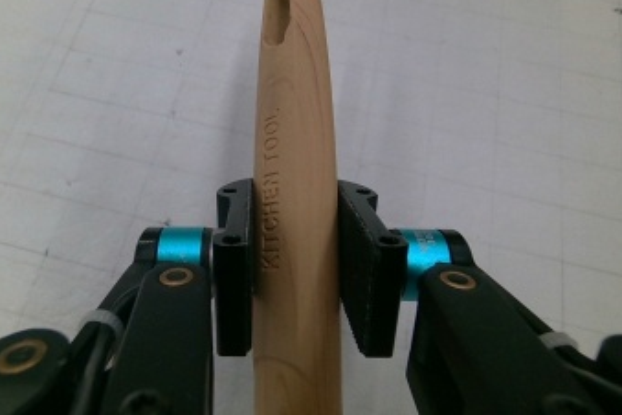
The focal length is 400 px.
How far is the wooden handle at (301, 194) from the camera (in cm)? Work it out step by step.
Physical size ≈ 1.7 cm
Edges: (255, 194), (336, 194)
Size in pixels = 336 − 255 = 81 px
Depth = focal length × physical size ÷ size in pixels = 400 × 1.7 ÷ 81 = 8.4 cm
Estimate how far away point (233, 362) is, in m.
0.112
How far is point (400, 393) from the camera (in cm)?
11.8
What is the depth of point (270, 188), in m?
0.084
